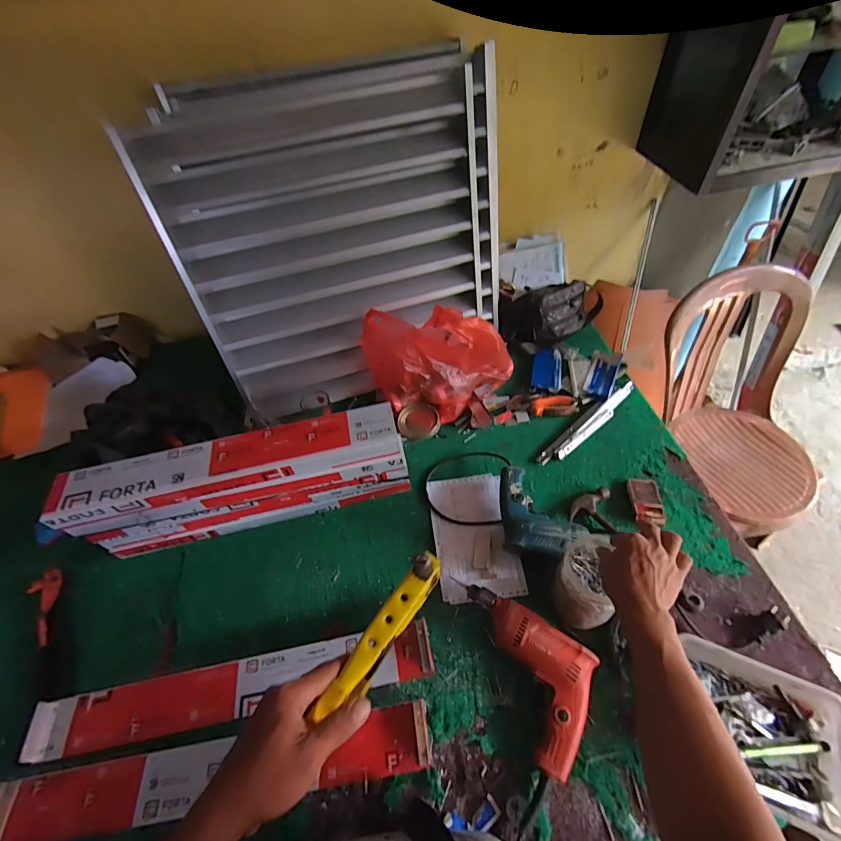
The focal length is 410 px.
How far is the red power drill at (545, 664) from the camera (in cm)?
61.3
